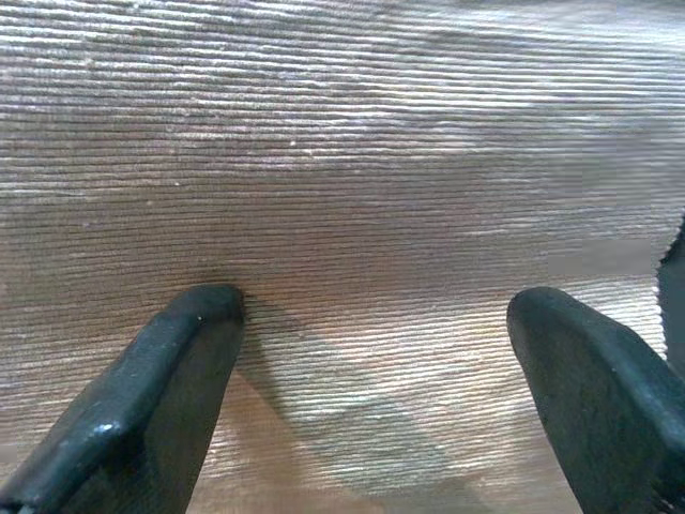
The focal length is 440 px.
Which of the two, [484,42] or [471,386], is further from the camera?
[471,386]

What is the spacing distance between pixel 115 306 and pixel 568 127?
112mm

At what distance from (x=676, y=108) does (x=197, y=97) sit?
11.6cm

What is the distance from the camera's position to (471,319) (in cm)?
11.6

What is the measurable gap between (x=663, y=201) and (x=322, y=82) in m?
0.101

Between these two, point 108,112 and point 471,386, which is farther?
point 471,386

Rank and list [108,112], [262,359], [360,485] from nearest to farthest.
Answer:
[108,112], [262,359], [360,485]

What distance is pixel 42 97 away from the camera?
0.076 m

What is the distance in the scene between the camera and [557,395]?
79 millimetres

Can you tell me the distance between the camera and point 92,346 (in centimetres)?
9.4

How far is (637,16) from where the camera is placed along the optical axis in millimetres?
99

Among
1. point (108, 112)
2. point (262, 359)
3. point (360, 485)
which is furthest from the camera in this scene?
point (360, 485)

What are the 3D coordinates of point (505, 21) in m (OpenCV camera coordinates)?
(0.034, -0.051, 0.091)

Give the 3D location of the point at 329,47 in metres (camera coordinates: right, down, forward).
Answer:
(-0.003, -0.042, 0.085)

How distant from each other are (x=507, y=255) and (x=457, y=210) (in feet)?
0.057

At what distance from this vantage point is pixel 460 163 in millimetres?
104

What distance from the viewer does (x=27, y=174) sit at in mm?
81

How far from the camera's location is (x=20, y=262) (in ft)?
0.276

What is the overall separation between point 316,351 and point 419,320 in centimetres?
2.8

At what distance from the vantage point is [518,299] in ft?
0.315

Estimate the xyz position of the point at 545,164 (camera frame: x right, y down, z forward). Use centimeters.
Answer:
(4.9, -2.3, 10.4)

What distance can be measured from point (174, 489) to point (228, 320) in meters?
0.030

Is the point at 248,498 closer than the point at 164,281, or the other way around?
the point at 164,281
